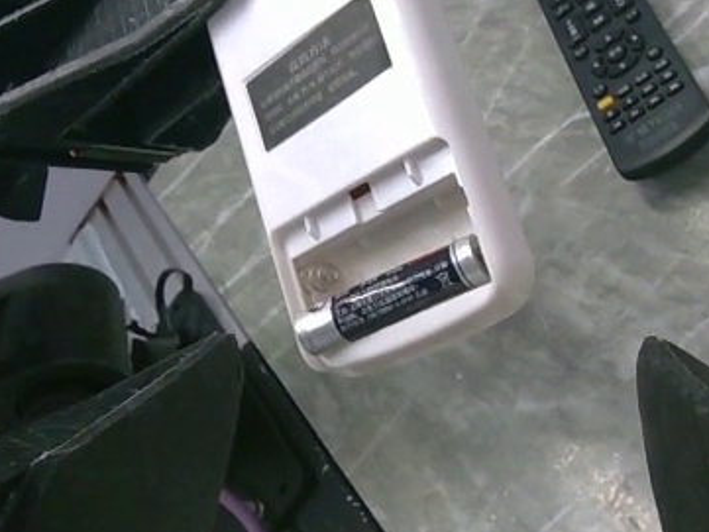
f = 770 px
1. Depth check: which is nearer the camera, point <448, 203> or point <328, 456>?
point <448, 203>
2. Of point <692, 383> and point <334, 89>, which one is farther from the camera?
point <334, 89>
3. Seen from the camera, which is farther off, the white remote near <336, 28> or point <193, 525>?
white remote near <336, 28>
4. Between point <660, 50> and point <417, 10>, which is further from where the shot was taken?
point <660, 50>
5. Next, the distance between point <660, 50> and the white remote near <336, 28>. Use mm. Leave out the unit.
225
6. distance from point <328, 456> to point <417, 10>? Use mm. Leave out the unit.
315
